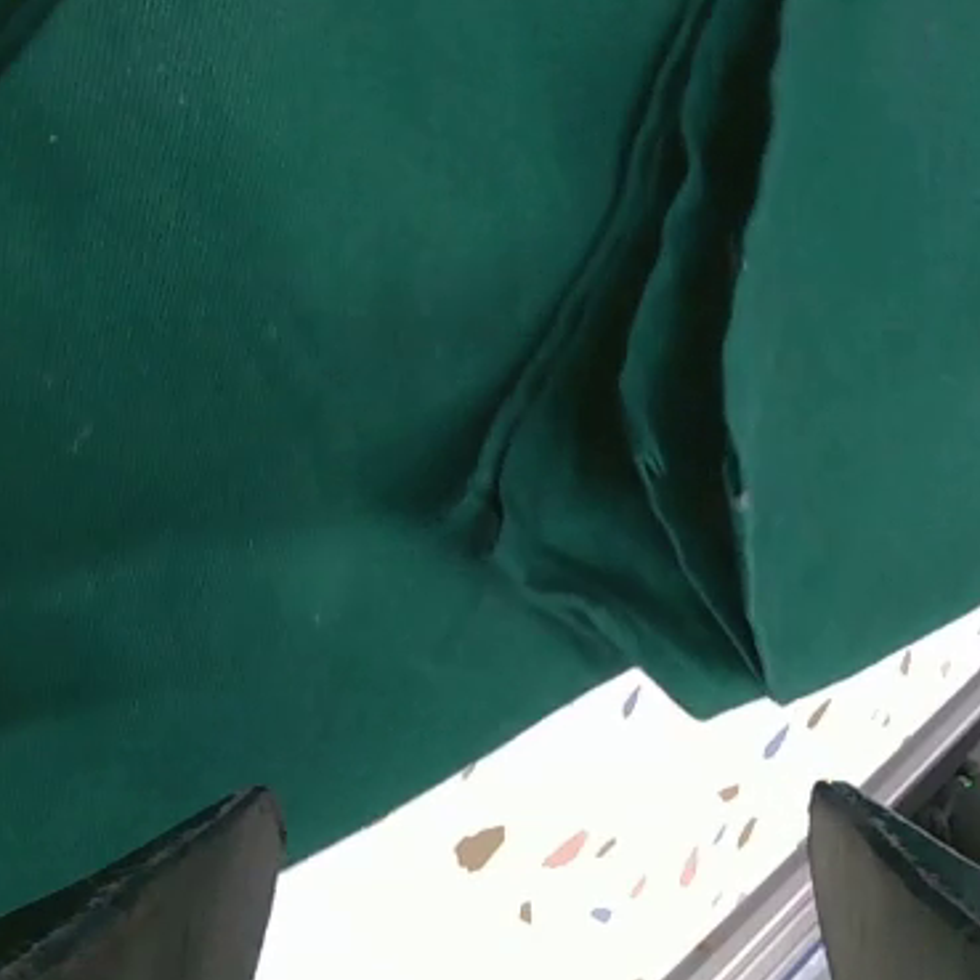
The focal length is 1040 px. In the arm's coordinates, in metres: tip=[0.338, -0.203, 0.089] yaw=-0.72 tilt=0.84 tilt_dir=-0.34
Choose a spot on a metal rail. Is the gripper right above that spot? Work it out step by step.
Metal rail: pixel (798, 933)
Where the gripper would land: (326, 646)
Gap right in the image: about 0.255 m
Gap up in the image: about -0.308 m
Image right, in the arm's axes = (cos(yaw), sin(yaw)) = (cos(-0.72), sin(-0.72)) = (0.752, -0.659)
Image up, in the arm's axes = (-sin(yaw), cos(yaw)) = (0.659, 0.752)
Move = gap right * image right + gap up * image up = 0.255 * (0.752, -0.659) + (-0.308) * (0.659, 0.752) = (-0.011, -0.400) m
Goal = tip + move = (0.338, -0.203) + (-0.011, -0.400) = (0.327, -0.603) m
Distance to move = sqrt((-0.011)^2 + (-0.400)^2) = 0.400 m
Lined up (within 0.02 m)? 0.400 >= 0.02, so no
